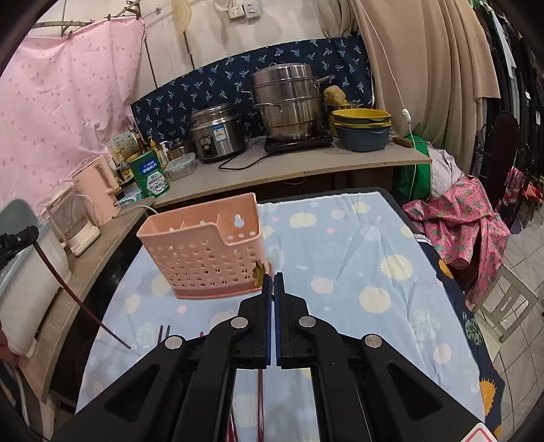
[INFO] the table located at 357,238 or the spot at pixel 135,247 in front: the table located at 357,238
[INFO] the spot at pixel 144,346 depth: 27 cm
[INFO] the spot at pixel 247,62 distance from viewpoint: 85 cm
